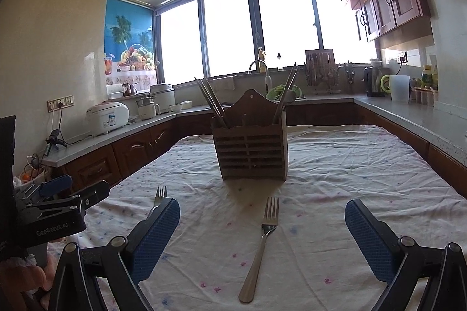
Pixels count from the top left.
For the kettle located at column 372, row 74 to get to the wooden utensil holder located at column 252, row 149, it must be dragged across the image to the left.
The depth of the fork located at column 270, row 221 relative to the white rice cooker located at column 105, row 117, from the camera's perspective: closer.
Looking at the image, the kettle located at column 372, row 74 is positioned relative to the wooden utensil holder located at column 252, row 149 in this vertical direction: up.
